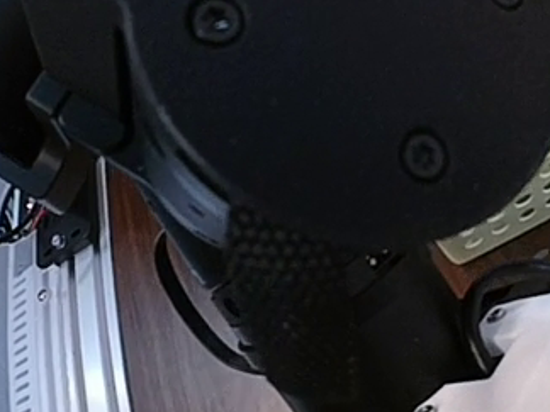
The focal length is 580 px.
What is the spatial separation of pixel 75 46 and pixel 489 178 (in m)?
0.06

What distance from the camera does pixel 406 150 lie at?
6.3cm

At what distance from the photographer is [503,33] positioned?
67 millimetres

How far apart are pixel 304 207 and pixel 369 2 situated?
0.03 metres

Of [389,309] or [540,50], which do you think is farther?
[389,309]

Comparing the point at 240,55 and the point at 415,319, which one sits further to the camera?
the point at 415,319

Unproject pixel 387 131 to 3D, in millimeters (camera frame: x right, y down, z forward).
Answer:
(12, -8, 63)

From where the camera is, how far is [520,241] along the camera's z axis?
0.902 feet

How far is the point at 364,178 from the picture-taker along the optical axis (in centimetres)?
6.2

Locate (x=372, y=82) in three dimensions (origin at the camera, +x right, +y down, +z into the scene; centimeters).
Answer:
(1.1, -1.4, 6.3)

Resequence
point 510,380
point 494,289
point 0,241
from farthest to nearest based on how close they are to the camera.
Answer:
point 0,241 > point 494,289 > point 510,380

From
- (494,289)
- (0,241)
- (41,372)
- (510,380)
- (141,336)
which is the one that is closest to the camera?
(510,380)

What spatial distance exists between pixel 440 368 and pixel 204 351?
0.785 feet

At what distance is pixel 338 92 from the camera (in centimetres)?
6.2

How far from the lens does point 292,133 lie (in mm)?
60

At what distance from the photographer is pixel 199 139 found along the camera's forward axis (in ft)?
0.19

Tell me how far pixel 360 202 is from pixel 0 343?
1.570 feet

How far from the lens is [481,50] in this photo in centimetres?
6.6

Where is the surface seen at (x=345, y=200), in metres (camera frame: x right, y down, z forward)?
(0.008, -0.001, 0.061)

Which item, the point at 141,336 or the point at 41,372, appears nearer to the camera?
the point at 141,336

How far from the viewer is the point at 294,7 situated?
0.06 m

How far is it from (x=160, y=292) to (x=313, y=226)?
1.115 feet

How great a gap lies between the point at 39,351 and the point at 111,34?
414mm
